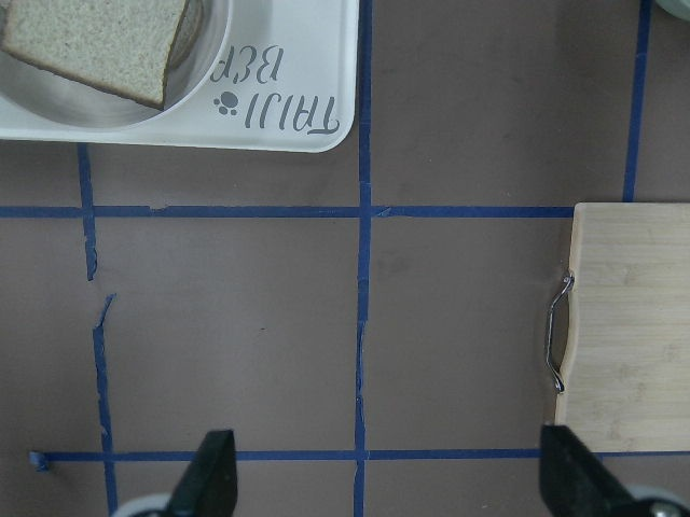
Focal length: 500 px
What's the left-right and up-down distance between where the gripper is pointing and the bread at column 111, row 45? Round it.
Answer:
left: 19cm, up: 19cm
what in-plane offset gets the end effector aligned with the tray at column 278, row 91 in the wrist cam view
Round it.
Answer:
left: 7cm, up: 17cm
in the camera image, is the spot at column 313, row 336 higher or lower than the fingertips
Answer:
higher
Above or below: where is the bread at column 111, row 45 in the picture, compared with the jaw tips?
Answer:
above
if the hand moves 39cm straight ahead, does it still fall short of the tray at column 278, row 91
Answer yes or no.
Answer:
no
